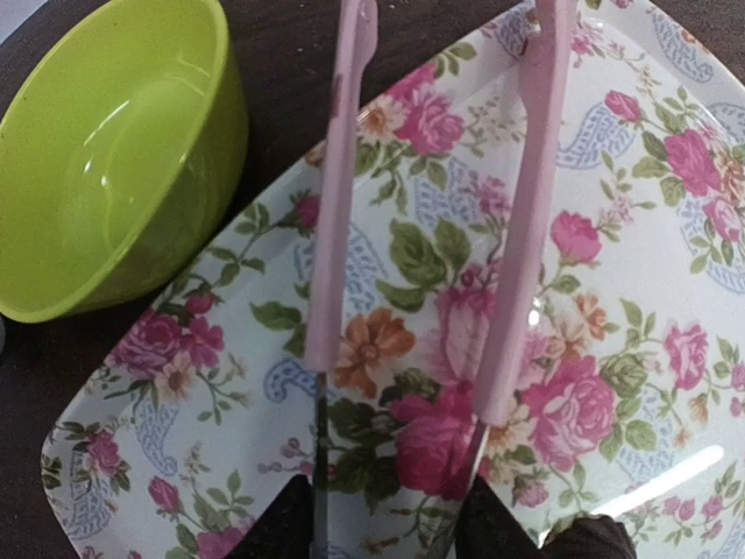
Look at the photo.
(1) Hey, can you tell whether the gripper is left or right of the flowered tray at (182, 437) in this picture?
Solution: right
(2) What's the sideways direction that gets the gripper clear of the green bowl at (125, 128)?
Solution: right
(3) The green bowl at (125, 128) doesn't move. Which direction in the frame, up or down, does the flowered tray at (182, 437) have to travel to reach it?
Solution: up
